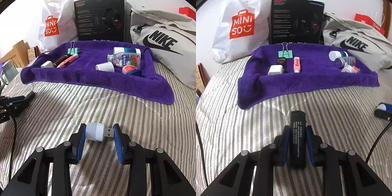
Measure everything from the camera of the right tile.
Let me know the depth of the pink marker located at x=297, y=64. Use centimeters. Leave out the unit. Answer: 21.5
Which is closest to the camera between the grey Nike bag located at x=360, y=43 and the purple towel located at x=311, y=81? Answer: purple towel
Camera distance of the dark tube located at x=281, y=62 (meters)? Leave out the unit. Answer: 0.228
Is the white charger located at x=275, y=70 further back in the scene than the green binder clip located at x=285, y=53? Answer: no
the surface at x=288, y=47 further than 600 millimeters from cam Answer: no
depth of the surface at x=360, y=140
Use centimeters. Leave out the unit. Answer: 10.8
